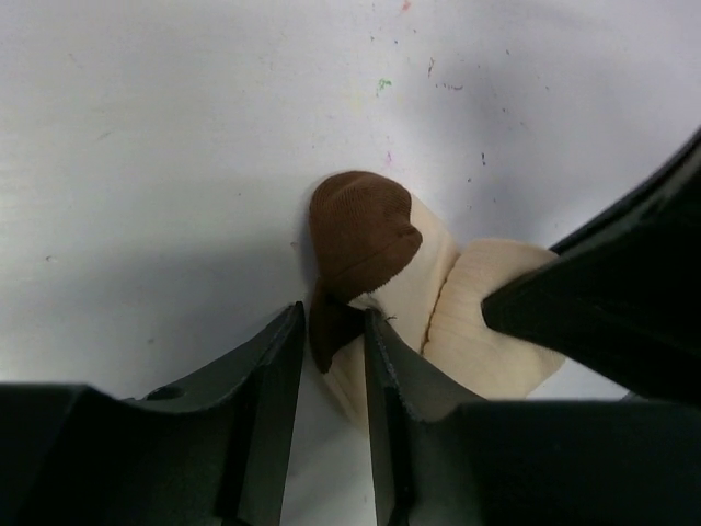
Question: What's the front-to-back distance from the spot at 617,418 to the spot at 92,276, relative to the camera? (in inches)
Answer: 3.3 in

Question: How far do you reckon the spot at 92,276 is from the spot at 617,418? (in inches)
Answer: 4.9 in

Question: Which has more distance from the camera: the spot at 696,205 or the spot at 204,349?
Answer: The spot at 204,349

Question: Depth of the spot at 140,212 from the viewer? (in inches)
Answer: 4.9 in

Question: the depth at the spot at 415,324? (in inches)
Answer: 6.5 in

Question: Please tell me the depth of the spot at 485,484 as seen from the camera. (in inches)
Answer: 1.2 in

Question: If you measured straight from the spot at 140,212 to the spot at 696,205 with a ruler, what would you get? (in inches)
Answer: 5.6 in

